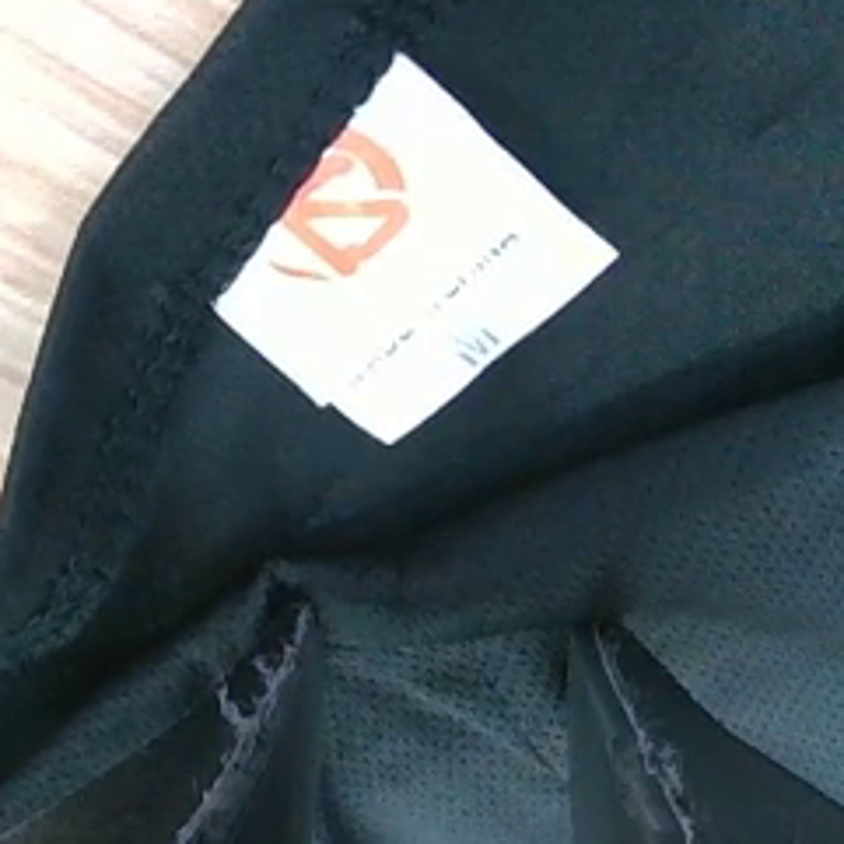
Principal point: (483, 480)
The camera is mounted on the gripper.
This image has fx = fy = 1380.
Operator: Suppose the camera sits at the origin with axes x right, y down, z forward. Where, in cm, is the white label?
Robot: (-0.5, -2.0, 12.2)
